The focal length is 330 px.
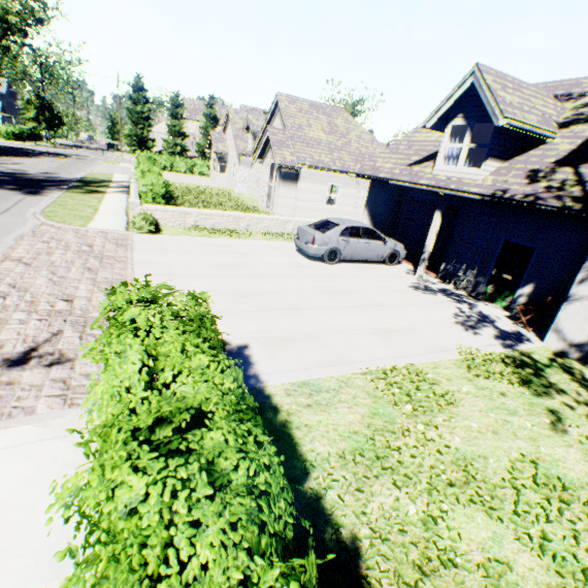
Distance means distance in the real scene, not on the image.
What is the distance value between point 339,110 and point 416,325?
23011 millimetres

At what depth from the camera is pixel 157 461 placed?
1.80 meters

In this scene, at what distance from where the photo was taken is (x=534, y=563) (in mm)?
3378

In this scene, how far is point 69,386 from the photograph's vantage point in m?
4.72

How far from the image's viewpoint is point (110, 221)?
13878 mm

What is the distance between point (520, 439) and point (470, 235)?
885 cm

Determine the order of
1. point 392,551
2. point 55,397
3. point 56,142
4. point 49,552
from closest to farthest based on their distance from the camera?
point 49,552 < point 392,551 < point 55,397 < point 56,142

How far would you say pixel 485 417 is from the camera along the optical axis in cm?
557

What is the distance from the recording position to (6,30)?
150ft

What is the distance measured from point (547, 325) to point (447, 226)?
6.25m

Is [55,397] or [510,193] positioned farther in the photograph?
[510,193]

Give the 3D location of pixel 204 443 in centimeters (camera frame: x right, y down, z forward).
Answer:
(-60, 100, 218)

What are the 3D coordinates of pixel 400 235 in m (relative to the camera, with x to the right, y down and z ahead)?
(5.55, -3.00, 17.30)

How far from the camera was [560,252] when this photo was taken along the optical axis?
964cm

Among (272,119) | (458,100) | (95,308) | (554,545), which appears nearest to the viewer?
(554,545)

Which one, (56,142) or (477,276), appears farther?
(56,142)

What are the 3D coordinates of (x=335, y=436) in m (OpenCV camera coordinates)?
(0.60, 2.04, 4.63)

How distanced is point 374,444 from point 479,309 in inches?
316

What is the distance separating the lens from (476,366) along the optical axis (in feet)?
23.5

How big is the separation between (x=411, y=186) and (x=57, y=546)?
1334cm

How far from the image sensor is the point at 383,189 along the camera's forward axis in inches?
652

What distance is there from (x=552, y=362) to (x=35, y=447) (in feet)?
33.3

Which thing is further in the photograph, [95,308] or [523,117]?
[523,117]
